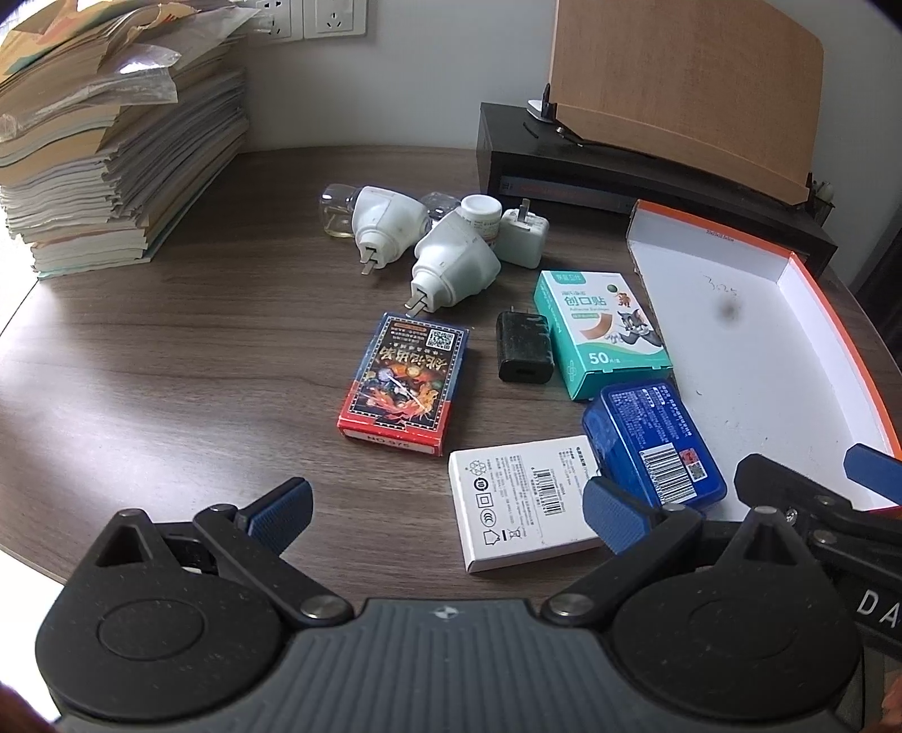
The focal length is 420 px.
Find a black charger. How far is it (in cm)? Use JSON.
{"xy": [521, 347], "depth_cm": 26.3}
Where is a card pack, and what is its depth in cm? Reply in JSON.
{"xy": [403, 384], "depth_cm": 24.1}
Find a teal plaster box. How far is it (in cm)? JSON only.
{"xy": [600, 330], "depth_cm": 26.5}
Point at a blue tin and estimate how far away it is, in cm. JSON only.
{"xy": [657, 440], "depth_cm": 21.2}
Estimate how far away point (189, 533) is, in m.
0.08
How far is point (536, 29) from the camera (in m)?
0.38
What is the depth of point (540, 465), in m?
0.21
